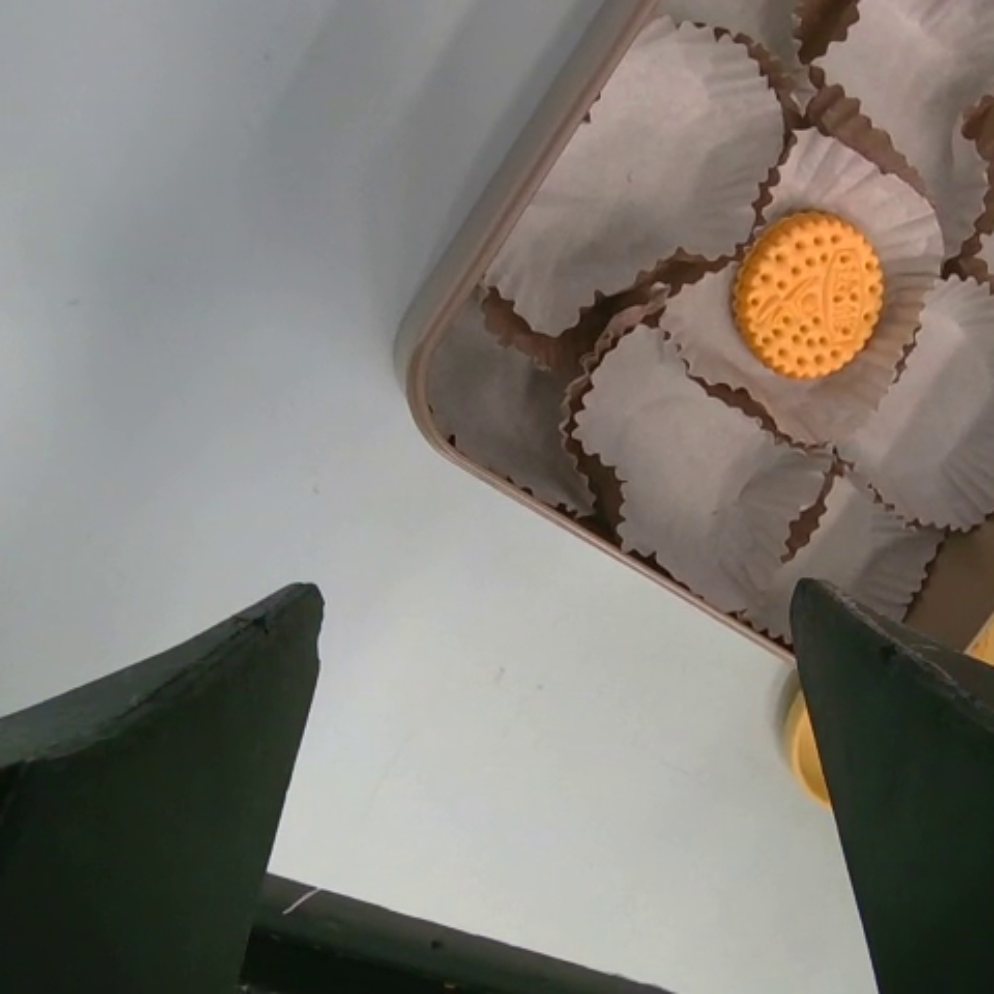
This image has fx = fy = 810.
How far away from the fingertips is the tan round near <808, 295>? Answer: 14.3 cm
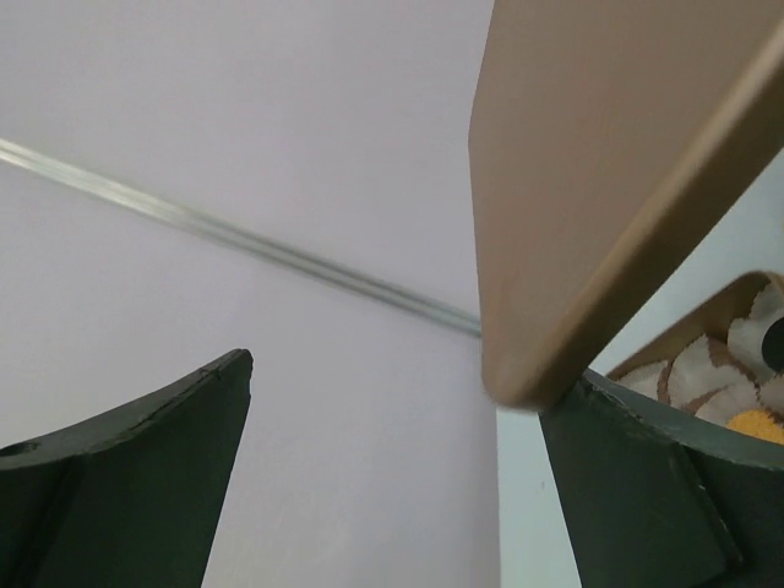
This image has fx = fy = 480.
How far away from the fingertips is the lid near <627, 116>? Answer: 9.1 cm
